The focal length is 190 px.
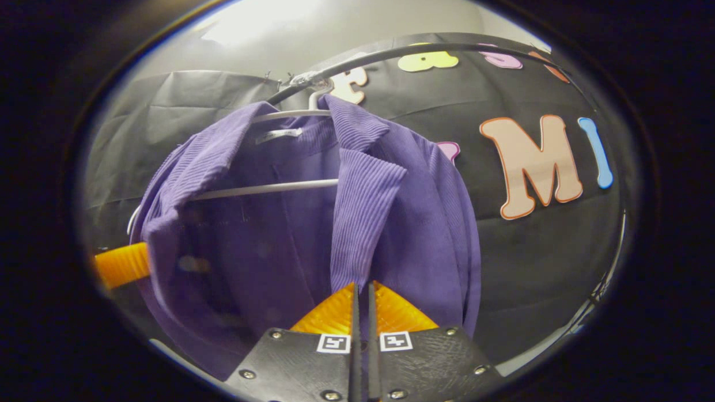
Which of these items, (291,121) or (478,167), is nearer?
(291,121)

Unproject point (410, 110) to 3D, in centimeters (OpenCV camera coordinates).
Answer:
(16.0, -31.7, 48.8)

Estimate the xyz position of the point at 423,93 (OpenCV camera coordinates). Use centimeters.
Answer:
(20.6, -39.3, 46.8)

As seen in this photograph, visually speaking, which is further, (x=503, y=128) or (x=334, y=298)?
(x=503, y=128)

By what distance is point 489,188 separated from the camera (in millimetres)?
388

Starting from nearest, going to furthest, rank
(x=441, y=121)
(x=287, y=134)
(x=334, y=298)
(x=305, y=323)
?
(x=305, y=323) → (x=334, y=298) → (x=287, y=134) → (x=441, y=121)

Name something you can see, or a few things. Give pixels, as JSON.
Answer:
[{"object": "white plastic hanger", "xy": [267, 188]}]

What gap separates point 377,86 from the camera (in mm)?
550

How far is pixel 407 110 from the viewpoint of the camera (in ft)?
1.62

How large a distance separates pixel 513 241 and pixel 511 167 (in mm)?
219

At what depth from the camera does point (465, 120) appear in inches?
16.08

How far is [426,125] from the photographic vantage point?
0.47 m

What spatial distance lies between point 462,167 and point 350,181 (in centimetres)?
40.4

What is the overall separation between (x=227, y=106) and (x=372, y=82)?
60.4cm

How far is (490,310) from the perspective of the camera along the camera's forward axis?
34.9cm

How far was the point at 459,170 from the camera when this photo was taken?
426 mm

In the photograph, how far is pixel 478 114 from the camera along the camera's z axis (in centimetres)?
38.7

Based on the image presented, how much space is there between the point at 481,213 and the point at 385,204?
40.4 cm
